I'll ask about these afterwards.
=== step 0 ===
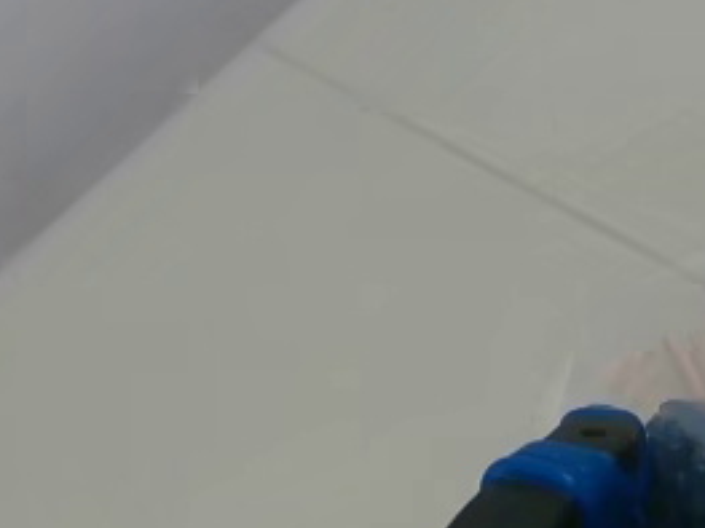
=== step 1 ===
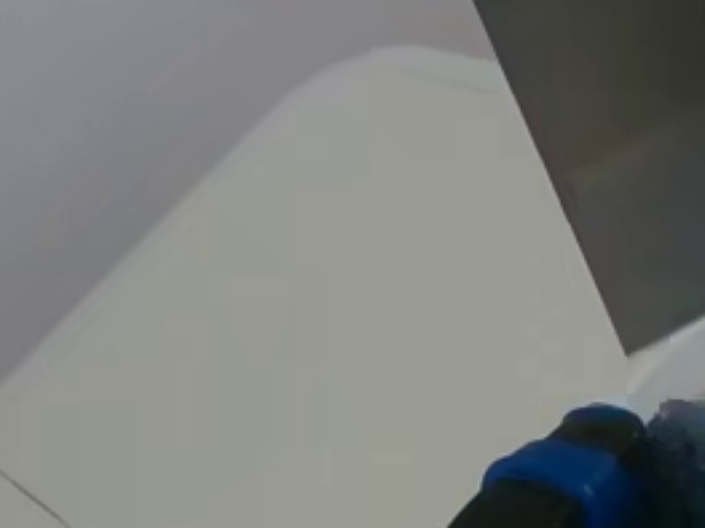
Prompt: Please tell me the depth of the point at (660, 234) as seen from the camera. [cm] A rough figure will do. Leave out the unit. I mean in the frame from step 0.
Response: 39

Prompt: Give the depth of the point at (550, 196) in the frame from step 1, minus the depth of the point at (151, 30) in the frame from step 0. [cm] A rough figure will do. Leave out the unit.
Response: -30

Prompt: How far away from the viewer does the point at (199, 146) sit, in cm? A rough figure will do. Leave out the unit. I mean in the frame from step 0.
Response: 57

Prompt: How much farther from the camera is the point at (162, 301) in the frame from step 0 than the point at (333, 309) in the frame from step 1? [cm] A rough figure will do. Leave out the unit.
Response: 7

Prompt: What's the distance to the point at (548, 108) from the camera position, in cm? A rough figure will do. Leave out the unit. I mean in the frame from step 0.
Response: 47

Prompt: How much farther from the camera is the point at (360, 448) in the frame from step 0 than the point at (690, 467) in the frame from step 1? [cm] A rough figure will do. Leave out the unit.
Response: 29

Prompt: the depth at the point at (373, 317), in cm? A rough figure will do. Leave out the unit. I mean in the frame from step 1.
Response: 43

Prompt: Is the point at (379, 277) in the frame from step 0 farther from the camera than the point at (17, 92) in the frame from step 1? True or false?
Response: False

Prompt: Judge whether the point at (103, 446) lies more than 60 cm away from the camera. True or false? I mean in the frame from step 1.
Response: False

